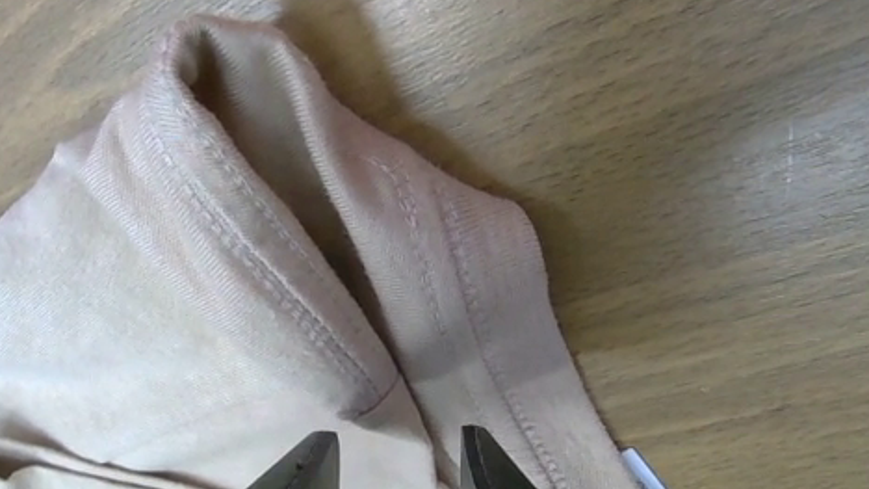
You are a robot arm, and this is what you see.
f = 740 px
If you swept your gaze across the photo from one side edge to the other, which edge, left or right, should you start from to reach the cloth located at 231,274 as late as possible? right
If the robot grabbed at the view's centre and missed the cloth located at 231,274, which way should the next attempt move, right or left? left
